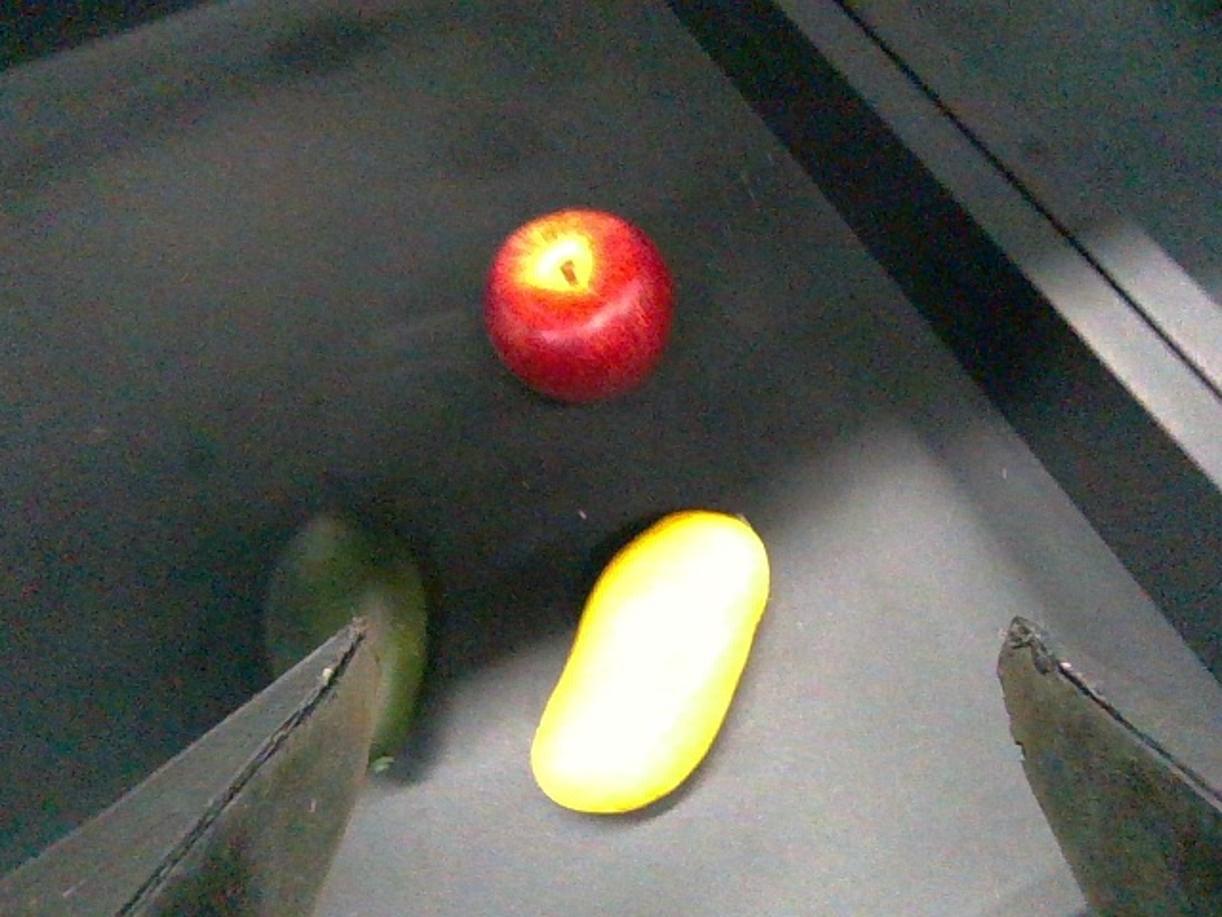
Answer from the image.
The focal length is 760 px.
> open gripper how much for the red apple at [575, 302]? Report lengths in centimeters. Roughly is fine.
about 8 cm
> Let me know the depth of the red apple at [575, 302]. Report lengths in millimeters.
about 304 mm
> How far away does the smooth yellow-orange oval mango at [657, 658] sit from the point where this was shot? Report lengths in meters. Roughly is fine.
about 0.26 m
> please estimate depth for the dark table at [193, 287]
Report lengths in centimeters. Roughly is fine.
about 39 cm
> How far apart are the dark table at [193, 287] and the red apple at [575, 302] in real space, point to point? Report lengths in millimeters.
about 225 mm
